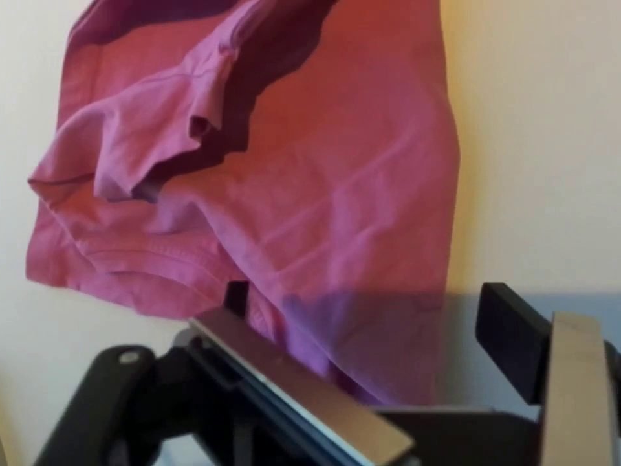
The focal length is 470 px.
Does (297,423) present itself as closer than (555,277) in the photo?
Yes

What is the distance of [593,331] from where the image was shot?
0.129m

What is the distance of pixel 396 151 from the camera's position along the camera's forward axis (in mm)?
225

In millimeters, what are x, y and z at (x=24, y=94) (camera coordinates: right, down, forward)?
(-165, -80, 264)

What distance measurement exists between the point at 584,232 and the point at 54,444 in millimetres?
244

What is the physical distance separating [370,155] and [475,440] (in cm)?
15.8

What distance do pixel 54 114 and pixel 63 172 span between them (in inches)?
1.72

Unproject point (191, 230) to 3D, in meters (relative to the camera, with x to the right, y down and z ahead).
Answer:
(-0.062, -0.001, 0.245)

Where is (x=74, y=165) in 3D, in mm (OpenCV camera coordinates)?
(-125, -36, 243)

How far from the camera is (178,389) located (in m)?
0.108

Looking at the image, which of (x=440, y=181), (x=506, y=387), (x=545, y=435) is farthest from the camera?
(x=506, y=387)

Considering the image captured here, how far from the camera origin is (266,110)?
23.6 cm

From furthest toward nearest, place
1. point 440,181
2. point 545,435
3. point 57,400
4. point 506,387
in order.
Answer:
point 57,400 → point 506,387 → point 440,181 → point 545,435

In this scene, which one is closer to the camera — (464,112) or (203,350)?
(203,350)

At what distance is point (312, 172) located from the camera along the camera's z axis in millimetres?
231

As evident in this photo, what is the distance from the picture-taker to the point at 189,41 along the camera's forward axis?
241 mm

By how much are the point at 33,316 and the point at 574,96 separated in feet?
1.072

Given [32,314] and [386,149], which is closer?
[386,149]

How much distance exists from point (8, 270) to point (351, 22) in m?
0.251

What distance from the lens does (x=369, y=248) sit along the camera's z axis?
0.736 ft

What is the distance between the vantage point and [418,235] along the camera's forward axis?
0.745ft

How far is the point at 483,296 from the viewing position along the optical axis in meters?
0.165

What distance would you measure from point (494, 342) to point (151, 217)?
175 millimetres
